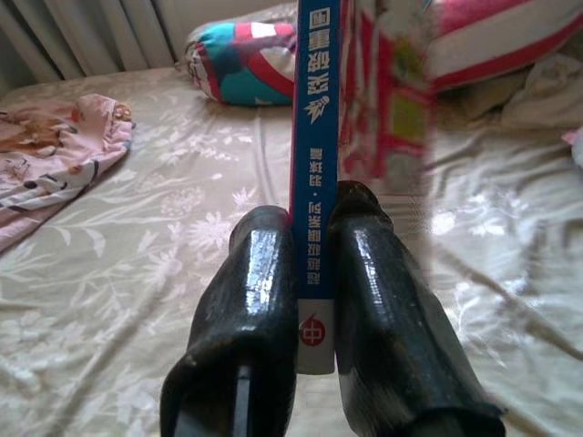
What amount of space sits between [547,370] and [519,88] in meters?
0.609

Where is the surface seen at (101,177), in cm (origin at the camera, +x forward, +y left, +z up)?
(80.8, 41.3, 8.2)

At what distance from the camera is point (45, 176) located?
72.6 cm

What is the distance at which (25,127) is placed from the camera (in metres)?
0.999

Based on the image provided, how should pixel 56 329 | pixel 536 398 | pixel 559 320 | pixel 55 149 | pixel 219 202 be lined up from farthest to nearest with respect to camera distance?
pixel 55 149 > pixel 219 202 > pixel 56 329 > pixel 559 320 > pixel 536 398

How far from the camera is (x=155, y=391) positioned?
0.427 m

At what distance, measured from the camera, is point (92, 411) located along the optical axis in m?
0.417

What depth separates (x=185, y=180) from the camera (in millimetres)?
766

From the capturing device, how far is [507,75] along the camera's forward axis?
2.496ft

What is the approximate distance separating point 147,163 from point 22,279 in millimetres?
348

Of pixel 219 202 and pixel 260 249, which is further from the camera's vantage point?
pixel 219 202

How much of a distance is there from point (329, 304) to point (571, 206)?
66.0 centimetres

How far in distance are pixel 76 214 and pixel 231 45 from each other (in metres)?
0.543

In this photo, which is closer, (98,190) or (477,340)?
(477,340)

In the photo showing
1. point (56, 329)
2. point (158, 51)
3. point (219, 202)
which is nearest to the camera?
point (56, 329)

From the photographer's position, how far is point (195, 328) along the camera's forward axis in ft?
0.207

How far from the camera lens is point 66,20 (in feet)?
4.039

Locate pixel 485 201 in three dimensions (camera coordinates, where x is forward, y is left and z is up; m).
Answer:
(0.609, -0.334, 0.023)

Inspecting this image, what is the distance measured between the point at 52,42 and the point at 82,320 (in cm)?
120.4

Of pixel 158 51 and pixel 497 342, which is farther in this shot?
pixel 158 51

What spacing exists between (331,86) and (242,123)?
0.877m

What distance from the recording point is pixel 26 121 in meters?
1.023

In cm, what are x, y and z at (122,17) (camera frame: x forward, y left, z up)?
(125.0, 56.8, 68.0)
